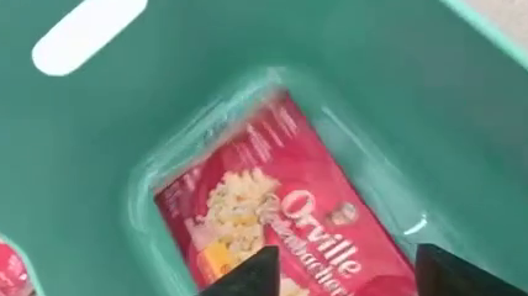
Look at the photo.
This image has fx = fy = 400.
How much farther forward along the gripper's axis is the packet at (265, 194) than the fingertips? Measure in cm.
10.6 cm.
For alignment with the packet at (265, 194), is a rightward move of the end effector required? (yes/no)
No.
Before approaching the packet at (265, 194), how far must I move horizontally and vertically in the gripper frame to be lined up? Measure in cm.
Left 3.3 cm, down 2.1 cm.
